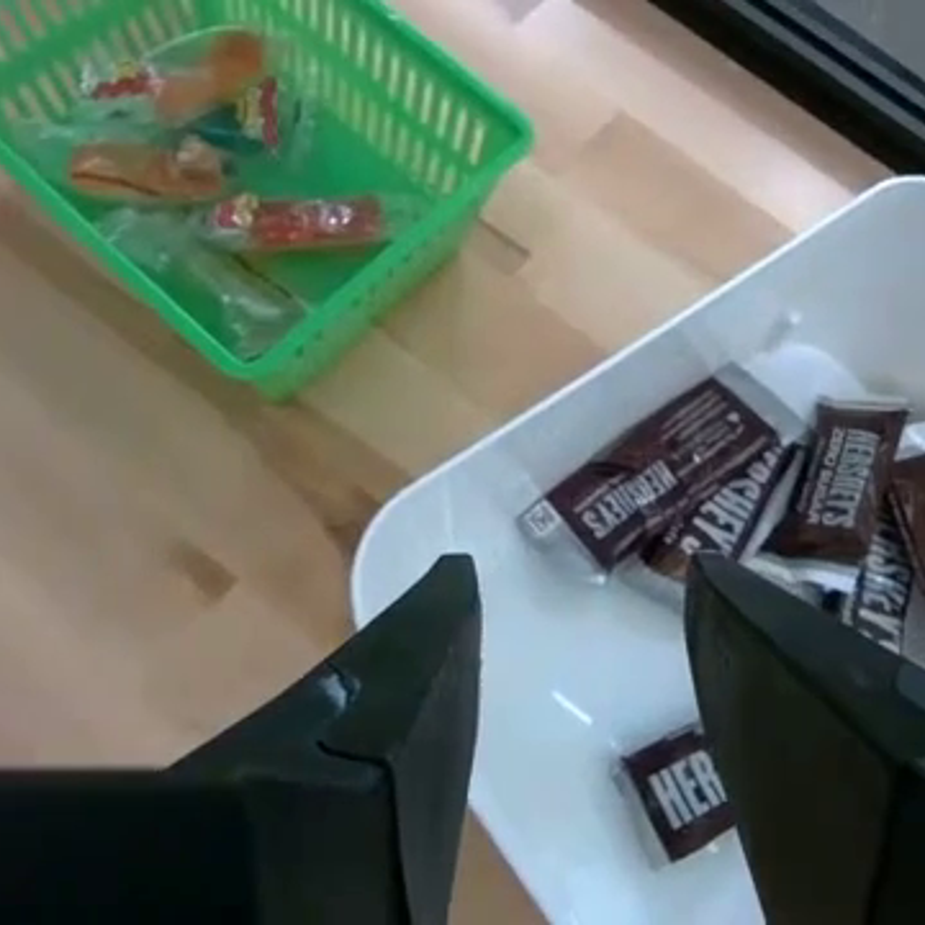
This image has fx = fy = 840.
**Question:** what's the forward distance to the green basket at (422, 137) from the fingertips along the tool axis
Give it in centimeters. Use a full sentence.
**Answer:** In the gripper's forward direction, the gap from the tips to the green basket at (422, 137) measures 19.3 cm.

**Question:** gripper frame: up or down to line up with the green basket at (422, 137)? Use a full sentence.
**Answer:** To aim directly at the green basket at (422, 137), the end effector must shift, in its own frame, up.

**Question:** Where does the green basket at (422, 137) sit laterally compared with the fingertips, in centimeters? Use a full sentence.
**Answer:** The off-center distance of the green basket at (422, 137) from the gripper centerline is 4.4 cm left.

